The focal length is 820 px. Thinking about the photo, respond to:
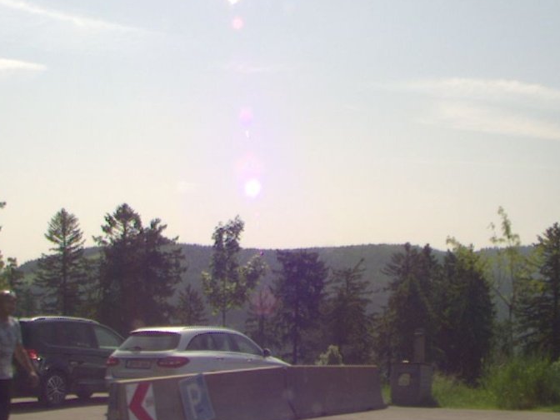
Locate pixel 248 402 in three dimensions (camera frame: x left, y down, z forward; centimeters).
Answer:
(45, 264, 1144)

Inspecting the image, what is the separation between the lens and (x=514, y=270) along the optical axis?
1827 centimetres

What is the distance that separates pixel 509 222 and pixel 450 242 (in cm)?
137

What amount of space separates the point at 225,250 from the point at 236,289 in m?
1.06

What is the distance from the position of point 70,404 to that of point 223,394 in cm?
572

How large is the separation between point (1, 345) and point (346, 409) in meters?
7.49

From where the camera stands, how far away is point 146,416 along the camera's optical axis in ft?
30.6

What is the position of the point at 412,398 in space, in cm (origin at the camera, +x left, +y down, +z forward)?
(-273, 372, 1654)

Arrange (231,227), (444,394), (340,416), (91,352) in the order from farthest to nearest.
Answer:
(231,227) > (444,394) > (91,352) > (340,416)

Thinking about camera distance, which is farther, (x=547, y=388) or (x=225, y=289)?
(x=225, y=289)

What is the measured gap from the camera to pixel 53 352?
14851 mm

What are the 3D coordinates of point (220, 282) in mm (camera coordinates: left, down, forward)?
(1549, 1781, 21001)

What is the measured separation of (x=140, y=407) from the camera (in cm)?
927

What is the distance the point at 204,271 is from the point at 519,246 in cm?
772

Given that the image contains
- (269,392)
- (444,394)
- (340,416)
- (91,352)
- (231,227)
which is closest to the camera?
(269,392)

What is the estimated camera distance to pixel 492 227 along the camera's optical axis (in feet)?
61.8

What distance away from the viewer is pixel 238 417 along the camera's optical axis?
10992mm

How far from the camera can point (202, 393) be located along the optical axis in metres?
10.4

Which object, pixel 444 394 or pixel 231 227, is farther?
pixel 231 227

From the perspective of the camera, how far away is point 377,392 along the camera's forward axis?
1579 cm

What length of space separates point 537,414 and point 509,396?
6.74 ft

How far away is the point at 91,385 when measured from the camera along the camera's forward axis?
15702 mm

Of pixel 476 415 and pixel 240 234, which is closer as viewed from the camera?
pixel 476 415
